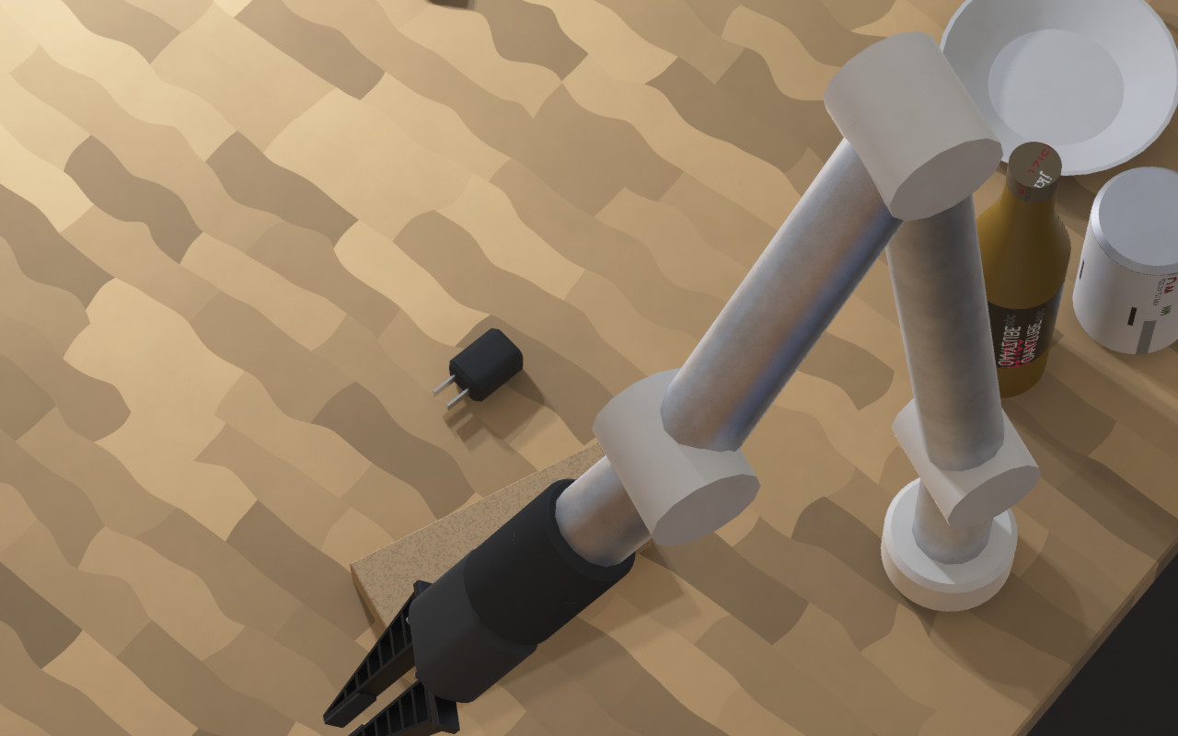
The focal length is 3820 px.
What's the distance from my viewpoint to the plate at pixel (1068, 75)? About 243 centimeters.
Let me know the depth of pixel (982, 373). About 202 centimeters.
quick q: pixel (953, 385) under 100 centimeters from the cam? No.
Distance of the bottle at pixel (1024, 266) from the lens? About 220 centimeters.
